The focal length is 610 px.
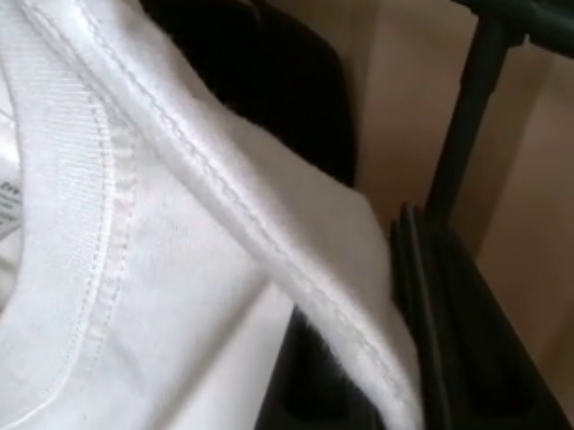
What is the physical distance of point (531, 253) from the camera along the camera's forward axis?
690mm

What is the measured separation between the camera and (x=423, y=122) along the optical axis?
0.698 metres

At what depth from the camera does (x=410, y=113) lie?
70.5cm

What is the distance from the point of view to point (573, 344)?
710 millimetres

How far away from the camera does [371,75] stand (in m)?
0.717

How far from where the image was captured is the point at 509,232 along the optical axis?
0.702 metres

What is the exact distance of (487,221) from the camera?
718mm

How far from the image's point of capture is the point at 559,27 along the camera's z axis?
308mm

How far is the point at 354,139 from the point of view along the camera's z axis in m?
0.800
